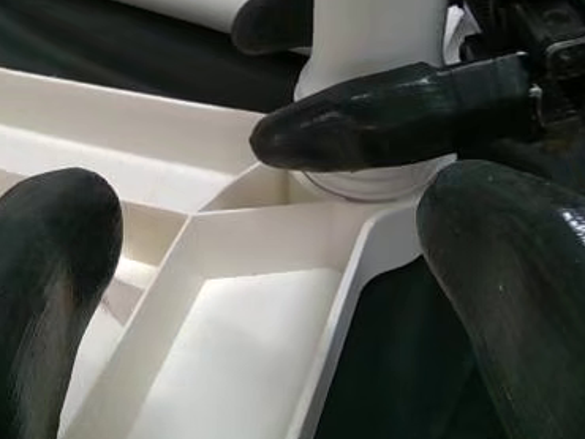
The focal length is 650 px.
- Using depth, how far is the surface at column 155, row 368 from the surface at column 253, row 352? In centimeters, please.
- Approximately 2.8 centimeters
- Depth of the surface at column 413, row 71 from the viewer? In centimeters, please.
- Approximately 16.2 centimeters
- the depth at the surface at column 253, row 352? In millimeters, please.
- Approximately 190 millimeters
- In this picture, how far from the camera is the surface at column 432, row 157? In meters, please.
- Approximately 0.168 meters
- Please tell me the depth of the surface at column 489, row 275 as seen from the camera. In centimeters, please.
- Approximately 8.5 centimeters
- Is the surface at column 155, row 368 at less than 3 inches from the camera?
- No
